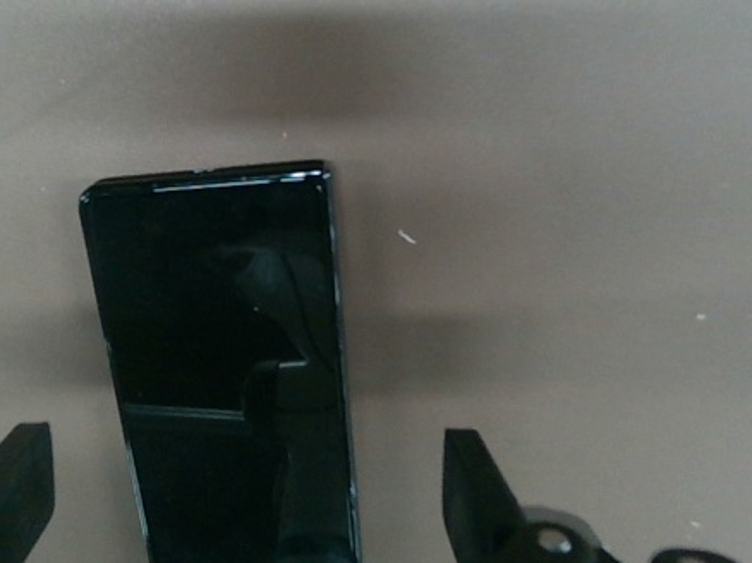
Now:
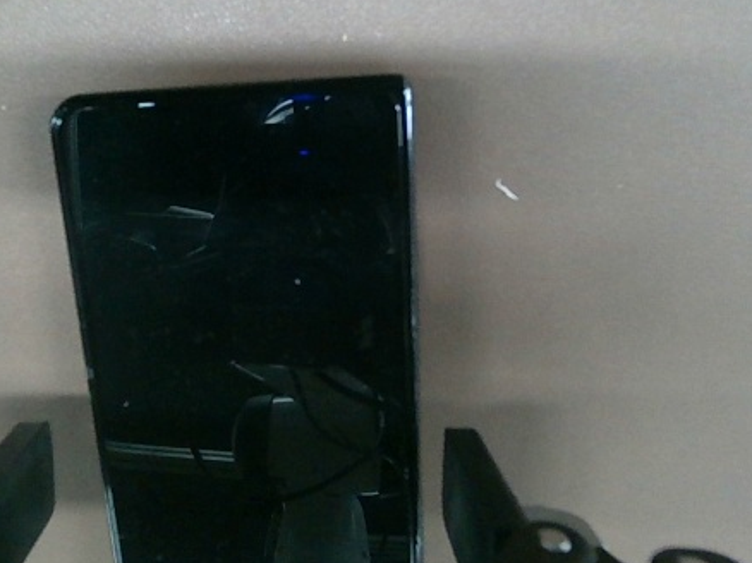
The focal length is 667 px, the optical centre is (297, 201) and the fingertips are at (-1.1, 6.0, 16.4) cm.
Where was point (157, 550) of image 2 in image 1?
[167, 495]
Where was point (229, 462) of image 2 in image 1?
[239, 421]
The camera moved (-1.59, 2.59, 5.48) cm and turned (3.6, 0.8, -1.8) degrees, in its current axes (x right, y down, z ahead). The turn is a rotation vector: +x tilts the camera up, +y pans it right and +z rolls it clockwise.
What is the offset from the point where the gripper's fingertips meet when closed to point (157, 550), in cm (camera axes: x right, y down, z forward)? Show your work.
In image 1: (167, 495)
Lens distortion: small
Without the rotation = (167, 495) rotated by (-3.6, -0.8, 1.8) degrees = (143, 543)
Shift in x = 143 - 157 = -14 px
Pixels from centre = 143 - 297 = -154 px
Depth = (focal length * move right - pixels from centre * move ahead) / shift = (667 * (-1.59) - (-154) * 5.48) / (-14) = (-1060.53 - (-843.92)) / (-14) = -216.61 / (-14) = 15.5 cm
Right of the camera = (x - centre x) * depth / focal length = (157 - 297) * 15.5 / 667 = -3.3 cm
Down from the camera = (y - centre y) * depth / focal length = (550 - 201) * 15.5 / 667 = 8.1 cm
From the fingertips = (right, down, depth) - fingertips = (-3.3, 8.1, 15.5) - (-1.1, 6.0, 16.4) = (-2.2, 2.1, -0.9) cm
Is that point where the fingertips would close? no
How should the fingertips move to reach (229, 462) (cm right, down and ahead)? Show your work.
In image 1: (239, 421)
Lens distortion: small
Without the rotation = (239, 421) rotated by (-3.6, -0.8, 1.8) degrees = (220, 467)
Shift in x = 220 - 229 = -9 px, too small to triangulate
Estimated depth ≈ 14.4 cm
Right of the camera = (x - centre x) * depth / focal length = (229 - 297) * 14.4 / 667 = -1.5 cm
Down from the camera = (y - centre y) * depth / focal length = (462 - 201) * 14.4 / 667 = 5.6 cm
From the fingertips = (right, down, depth) - fingertips = (-1.5, 5.6, 14.4) - (-1.1, 6.0, 16.4) = (-0.4, -0.4, -2.0) cm
Is that point where the fingertips would close? yes
